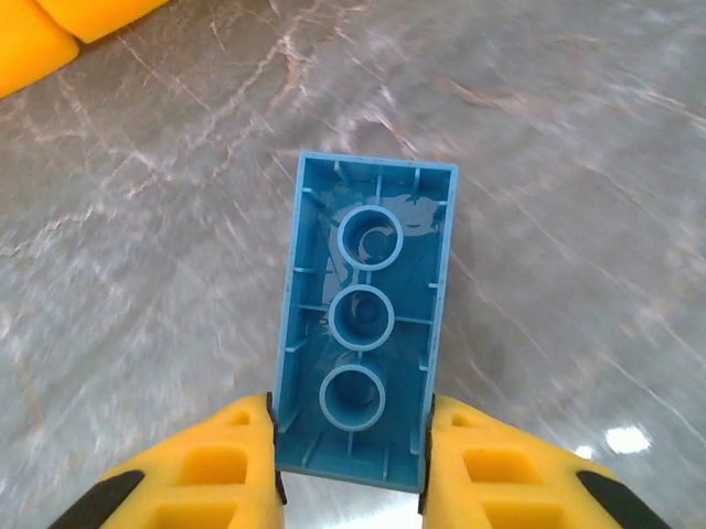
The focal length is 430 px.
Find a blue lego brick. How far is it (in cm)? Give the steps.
Position in the image: (373, 217)
Edge pixels: (344, 480), (379, 159)
Size in pixels = sqrt((379 - 344)^2 + (480 - 159)^2) = 323 px
Physical size ≈ 6.7 cm
Depth = focal length * physical size / size in pixels = 430 * 6.7 / 323 = 8.9 cm
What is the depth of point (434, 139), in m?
0.12
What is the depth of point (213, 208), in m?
0.13
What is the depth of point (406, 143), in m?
0.12
